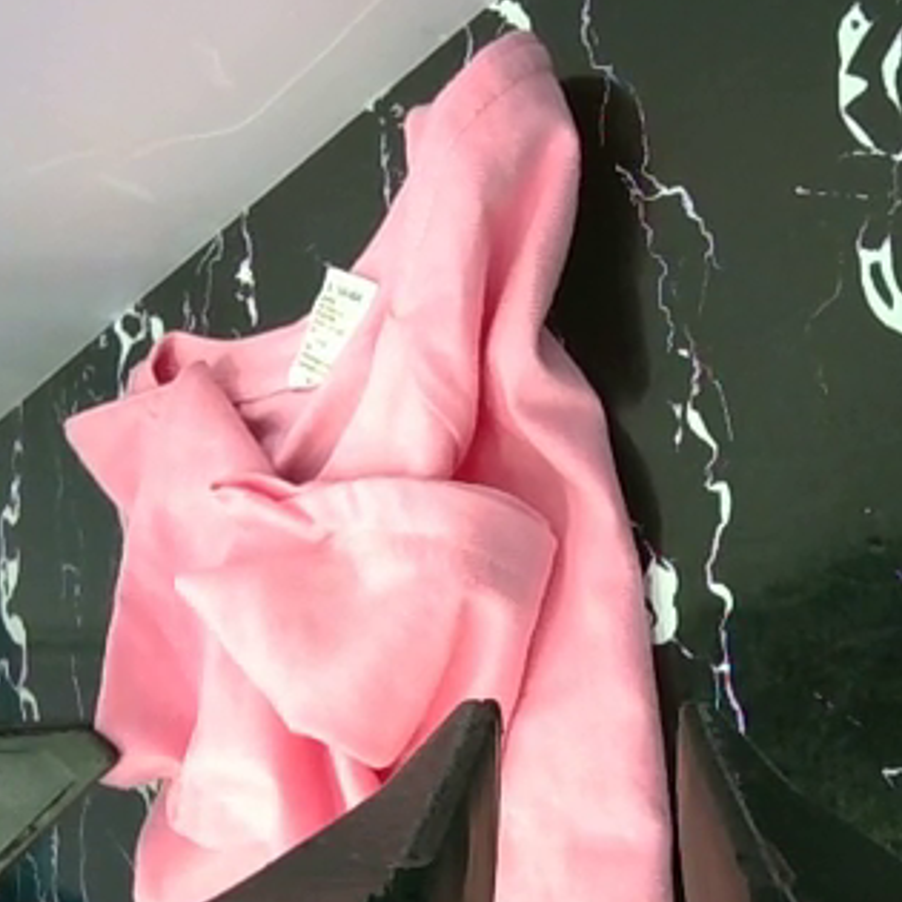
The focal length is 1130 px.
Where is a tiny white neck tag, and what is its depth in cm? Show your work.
Location: (342, 302)
Opposite edges: (309, 389), (353, 277)
Size in the image = √((353 - 309)² + (389 - 277)²) = 120 px
True size ≈ 3.8 cm
Depth = focal length × true size / size in the image = 1130 × 3.8 / 120 = 35.8 cm
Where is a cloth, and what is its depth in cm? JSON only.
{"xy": [367, 551], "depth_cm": 29.0}
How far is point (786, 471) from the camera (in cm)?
25.1
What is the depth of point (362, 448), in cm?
31.1
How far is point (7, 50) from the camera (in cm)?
30.8
